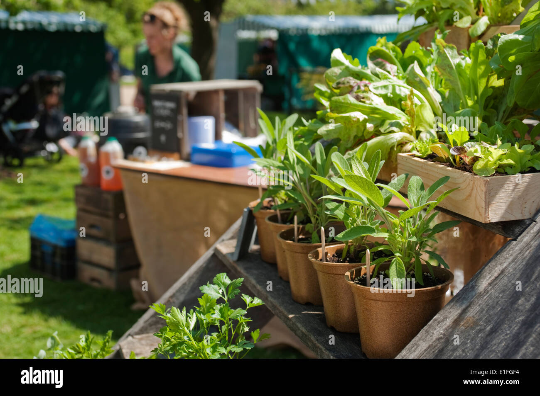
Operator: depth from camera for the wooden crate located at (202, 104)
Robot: 4.06 metres
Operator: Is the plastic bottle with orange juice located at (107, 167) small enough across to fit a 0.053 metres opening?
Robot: no
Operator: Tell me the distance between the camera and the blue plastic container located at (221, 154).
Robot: 3.78 metres
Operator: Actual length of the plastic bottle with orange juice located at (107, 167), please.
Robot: 0.26 metres
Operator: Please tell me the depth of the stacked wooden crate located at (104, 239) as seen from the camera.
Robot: 4.30 metres
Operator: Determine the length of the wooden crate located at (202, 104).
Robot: 0.50 metres
